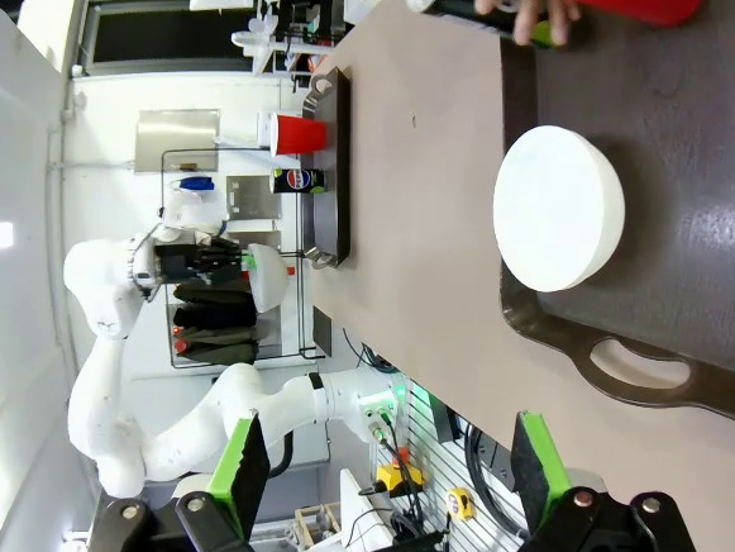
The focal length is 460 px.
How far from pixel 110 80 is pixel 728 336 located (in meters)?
4.61

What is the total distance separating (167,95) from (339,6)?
1971 mm

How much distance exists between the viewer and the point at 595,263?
0.859 ft

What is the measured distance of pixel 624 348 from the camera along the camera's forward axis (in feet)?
0.95

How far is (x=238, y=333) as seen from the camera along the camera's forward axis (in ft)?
13.38

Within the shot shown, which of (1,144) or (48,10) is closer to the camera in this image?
(1,144)

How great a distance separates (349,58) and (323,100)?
181mm

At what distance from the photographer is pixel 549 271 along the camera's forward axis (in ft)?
0.95

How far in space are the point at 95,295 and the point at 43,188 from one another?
3378 mm

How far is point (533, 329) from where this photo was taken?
1.180 feet

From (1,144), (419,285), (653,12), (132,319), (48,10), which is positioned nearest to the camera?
(653,12)

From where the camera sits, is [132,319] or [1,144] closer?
[132,319]

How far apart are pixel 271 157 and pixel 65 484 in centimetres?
347.7

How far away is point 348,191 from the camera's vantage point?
840mm

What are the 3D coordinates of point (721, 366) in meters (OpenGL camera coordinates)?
(0.213, -0.052, -0.213)

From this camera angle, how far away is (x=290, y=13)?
254.9 centimetres

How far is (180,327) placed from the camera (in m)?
3.84

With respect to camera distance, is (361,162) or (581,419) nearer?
(581,419)

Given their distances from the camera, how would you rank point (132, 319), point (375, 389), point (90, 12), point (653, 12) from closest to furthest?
point (653, 12) → point (132, 319) → point (375, 389) → point (90, 12)

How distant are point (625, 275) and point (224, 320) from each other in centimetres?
399.9

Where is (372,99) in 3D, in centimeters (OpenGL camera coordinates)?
(0.7, 29.0, -71.7)

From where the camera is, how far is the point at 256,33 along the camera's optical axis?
8.465 feet

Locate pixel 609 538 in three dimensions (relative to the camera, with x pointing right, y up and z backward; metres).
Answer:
(0.053, -0.057, -0.079)
